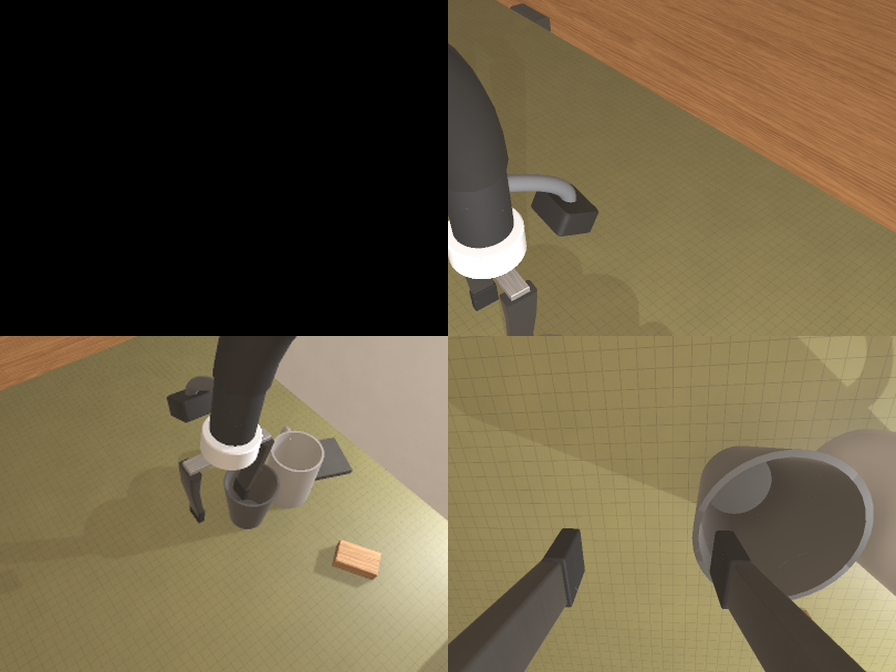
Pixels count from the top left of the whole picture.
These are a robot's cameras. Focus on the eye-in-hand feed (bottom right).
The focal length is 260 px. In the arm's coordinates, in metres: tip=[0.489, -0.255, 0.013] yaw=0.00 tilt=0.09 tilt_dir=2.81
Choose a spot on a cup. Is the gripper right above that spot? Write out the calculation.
Cup: at (784, 514)
Going straight down, the gripper lands at: (658, 489)
Offset right in the image ≈ 0.086 m
Offset up in the image ≈ -0.004 m
Image right, in the arm's axes = (cos(yaw), sin(yaw)) = (cos(0.00), sin(0.00)) = (1.000, 0.000)
Image up, in the arm's axes = (-sin(yaw), cos(yaw)) = (0.000, 1.000)
Move = offset right × image right + offset up × image up = 0.086 × (1.000, 0.000) + (-0.004) × (0.000, 1.000) = (0.086, -0.004) m
New position = tip + move = (0.489, -0.255) + (0.086, -0.004) = (0.575, -0.259) m
Length of the move = √(0.086² + (-0.004)²) = 0.086 m
Lined up (within 0.02 m)? 0.086 ≥ 0.02, so no
